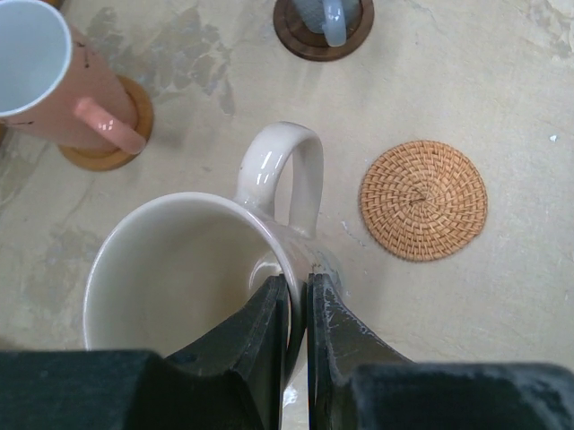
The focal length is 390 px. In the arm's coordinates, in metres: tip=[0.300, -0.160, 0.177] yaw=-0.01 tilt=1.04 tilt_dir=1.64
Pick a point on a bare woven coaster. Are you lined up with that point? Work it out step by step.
Bare woven coaster: pixel (421, 192)
Going straight down, the gripper lands at: (300, 283)
Offset right in the image ≈ 0.071 m
Offset up in the image ≈ 0.078 m
Image right, in the arm's axes = (cos(yaw), sin(yaw)) = (cos(-0.01), sin(-0.01)) = (1.000, -0.010)
Image up, in the arm's axes = (-sin(yaw), cos(yaw)) = (0.010, 1.000)
Move = offset right · image right + offset up · image up = 0.071 · (1.000, -0.010) + 0.078 · (0.010, 1.000) = (0.072, 0.077) m
Goal = tip + move = (0.300, -0.160) + (0.072, 0.077) = (0.372, -0.083) m
Length of the move = √(0.072² + 0.077²) = 0.105 m
Lined up (within 0.02 m)? 0.105 ≥ 0.02, so no
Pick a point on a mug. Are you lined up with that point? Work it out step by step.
Mug: pixel (30, 78)
Going straight down, the gripper lands at: (300, 283)
Offset right in the image ≈ -0.213 m
Offset up in the image ≈ 0.149 m
Image right, in the arm's axes = (cos(yaw), sin(yaw)) = (cos(-0.01), sin(-0.01)) = (1.000, -0.010)
Image up, in the arm's axes = (-sin(yaw), cos(yaw)) = (0.010, 1.000)
Move = offset right · image right + offset up · image up = -0.213 · (1.000, -0.010) + 0.149 · (0.010, 1.000) = (-0.212, 0.151) m
Goal = tip + move = (0.300, -0.160) + (-0.212, 0.151) = (0.088, -0.009) m
Length of the move = √((-0.212)² + 0.151²) = 0.260 m
Lined up (within 0.02 m)? 0.260 ≥ 0.02, so no
